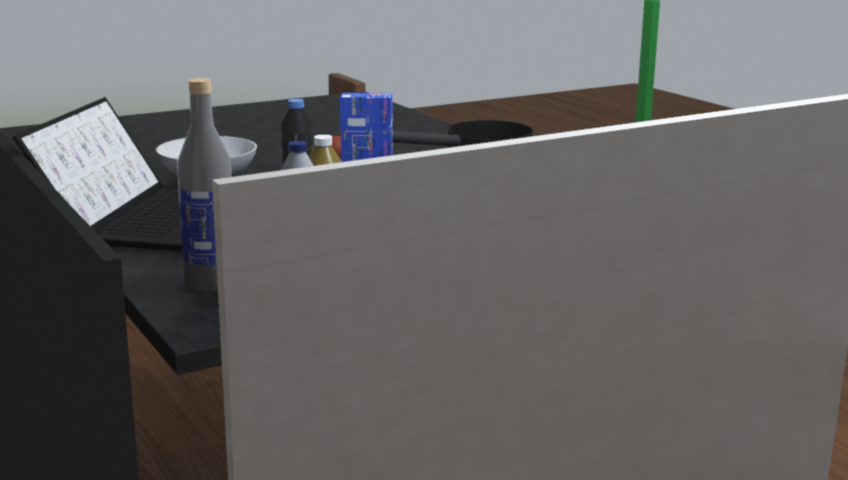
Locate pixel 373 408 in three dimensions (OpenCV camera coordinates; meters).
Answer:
(-0.059, 0.198, 1.300)

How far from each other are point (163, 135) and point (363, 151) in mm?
710

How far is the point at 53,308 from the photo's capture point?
1.633 metres

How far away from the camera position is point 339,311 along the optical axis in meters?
1.237

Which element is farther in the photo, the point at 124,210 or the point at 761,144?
the point at 124,210

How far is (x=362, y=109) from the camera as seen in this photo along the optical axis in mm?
1967

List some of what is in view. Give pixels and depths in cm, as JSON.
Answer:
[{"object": "laptop", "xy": [105, 177], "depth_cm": 192.2}]

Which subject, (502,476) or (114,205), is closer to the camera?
(502,476)

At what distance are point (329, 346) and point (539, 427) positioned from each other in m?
0.351

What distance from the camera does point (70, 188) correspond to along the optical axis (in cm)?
181.7

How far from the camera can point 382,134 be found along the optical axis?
6.498ft

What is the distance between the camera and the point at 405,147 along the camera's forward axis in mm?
2425

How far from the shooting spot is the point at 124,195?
76.73 inches

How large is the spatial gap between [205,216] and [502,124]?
85.8cm

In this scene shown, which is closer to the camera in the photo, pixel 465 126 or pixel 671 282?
pixel 671 282

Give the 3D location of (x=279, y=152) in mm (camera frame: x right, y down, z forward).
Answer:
(-310, -188, 2372)

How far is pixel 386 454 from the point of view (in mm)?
1329

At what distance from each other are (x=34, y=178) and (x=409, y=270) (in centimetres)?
68.2
